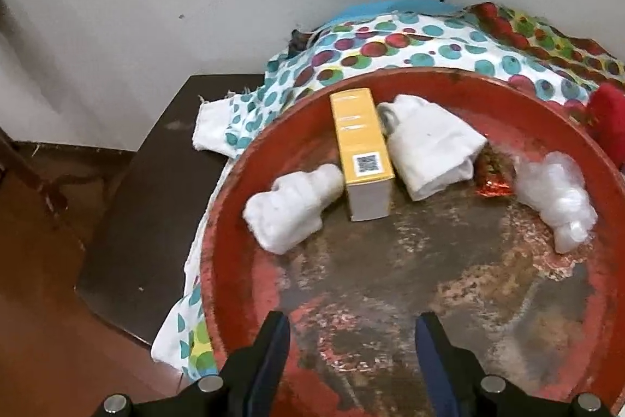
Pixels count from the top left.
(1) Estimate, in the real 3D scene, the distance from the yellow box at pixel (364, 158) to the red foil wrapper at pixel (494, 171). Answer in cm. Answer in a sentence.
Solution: A straight line from the yellow box at pixel (364, 158) to the red foil wrapper at pixel (494, 171) would be 10.6 centimeters long.
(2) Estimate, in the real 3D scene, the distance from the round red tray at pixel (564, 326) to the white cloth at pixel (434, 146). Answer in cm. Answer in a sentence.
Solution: A straight line from the round red tray at pixel (564, 326) to the white cloth at pixel (434, 146) would be 16.1 centimeters long.
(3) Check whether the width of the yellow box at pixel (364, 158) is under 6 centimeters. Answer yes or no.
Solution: yes
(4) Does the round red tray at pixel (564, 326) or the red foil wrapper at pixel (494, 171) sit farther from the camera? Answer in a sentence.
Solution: Looking at the round red tray at pixel (564, 326) and the red foil wrapper at pixel (494, 171), the one further back is the red foil wrapper.
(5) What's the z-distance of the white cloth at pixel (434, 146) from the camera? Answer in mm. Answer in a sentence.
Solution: The depth of the white cloth at pixel (434, 146) is 225 millimeters.
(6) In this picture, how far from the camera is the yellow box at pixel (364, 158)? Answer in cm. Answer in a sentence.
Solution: The range from the camera to the yellow box at pixel (364, 158) is 20.9 centimeters.
